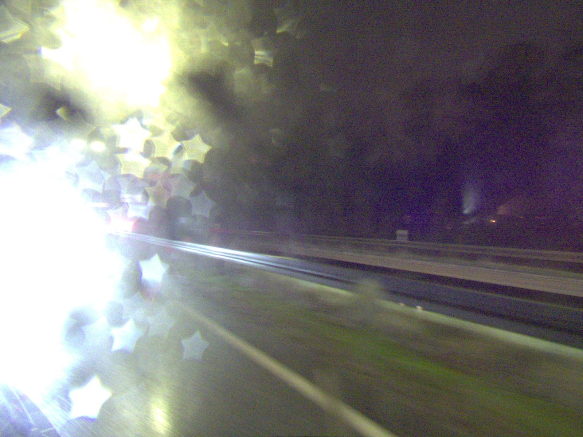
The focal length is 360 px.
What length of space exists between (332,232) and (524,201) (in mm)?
13545

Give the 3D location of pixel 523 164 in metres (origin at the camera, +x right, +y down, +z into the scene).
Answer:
(17.54, -3.98, 26.85)

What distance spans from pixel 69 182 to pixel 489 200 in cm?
4470

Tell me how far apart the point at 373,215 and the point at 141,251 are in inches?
567

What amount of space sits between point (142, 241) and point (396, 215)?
13849 millimetres

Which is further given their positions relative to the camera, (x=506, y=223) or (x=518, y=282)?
(x=506, y=223)

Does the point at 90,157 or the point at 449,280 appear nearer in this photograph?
the point at 449,280

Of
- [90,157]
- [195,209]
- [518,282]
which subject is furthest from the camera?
[195,209]

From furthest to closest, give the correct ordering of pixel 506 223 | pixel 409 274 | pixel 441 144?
1. pixel 441 144
2. pixel 506 223
3. pixel 409 274

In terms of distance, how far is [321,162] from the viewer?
2777 centimetres

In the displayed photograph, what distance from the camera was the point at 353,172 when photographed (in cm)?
2807

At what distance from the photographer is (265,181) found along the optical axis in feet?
149

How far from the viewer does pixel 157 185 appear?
7725 centimetres

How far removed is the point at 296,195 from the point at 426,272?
153 feet

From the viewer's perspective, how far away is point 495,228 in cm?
2007

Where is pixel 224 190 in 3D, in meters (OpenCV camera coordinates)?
(-10.63, -4.33, 58.02)

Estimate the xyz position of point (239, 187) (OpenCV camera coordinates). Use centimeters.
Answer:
(-1018, -593, 7176)

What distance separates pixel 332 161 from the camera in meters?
31.4

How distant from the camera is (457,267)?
13.5m

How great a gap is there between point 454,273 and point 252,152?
3795cm

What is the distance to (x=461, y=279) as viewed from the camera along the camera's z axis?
31.6ft

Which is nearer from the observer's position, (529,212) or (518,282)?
(518,282)

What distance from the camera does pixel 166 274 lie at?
943 centimetres
